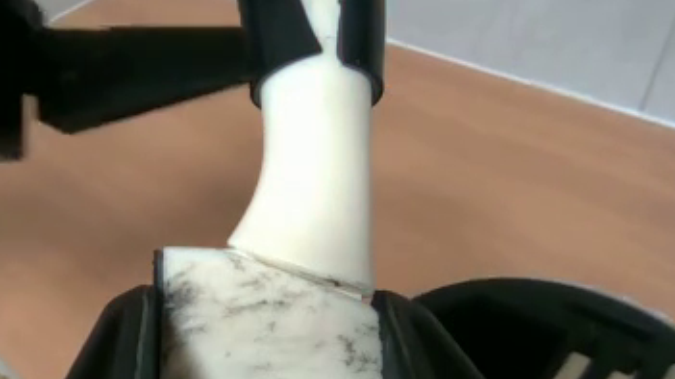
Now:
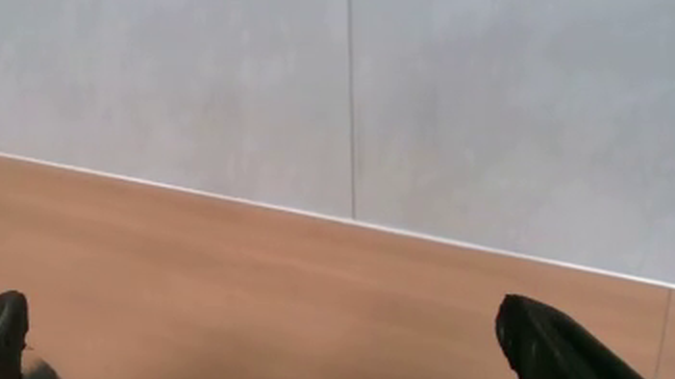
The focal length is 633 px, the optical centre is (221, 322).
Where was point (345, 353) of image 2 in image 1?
[614, 259]
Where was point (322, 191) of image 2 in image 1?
[611, 72]
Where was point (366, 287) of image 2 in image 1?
[649, 192]
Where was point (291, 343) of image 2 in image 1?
[548, 238]
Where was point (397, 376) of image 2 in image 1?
out of view
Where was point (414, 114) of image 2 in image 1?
out of view
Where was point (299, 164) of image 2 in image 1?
[593, 34]
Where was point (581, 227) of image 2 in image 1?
out of view
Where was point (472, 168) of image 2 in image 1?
out of view
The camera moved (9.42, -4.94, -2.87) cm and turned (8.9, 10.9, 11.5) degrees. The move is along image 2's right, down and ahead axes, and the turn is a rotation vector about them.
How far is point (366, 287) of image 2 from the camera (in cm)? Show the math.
Match in image 1: (649, 192)
Lens distortion: small
With the camera's turn undone = (649, 192) rotated by (-8.9, -10.9, -11.5) degrees = (464, 238)
Shift in x = 464 − 366 = 98 px
Pixels from centre = 464 − 221 = 243 px
Depth = (focal length × move right − pixels from centre × move ahead) ÷ shift = (633 × 9.42 − 243 × (-2.87)) ÷ 98 = (5962.86 − (-697.41)) ÷ 98 = 6660.27 ÷ 98 = 68.0 cm
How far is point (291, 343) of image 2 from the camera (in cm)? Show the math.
Match in image 1: (548, 238)
Lens distortion: small
With the camera's turn undone = (548, 238) rotated by (-8.9, -10.9, -11.5) degrees = (393, 292)
Shift in x = 393 − 291 = 102 px
Pixels from centre = 393 − 221 = 172 px
Depth = (focal length × move right − pixels from centre × move ahead) ÷ shift = (633 × 9.42 − 172 × (-2.87)) ÷ 102 = (5962.86 − (-493.64)) ÷ 102 = 6456.5 ÷ 102 = 63.3 cm
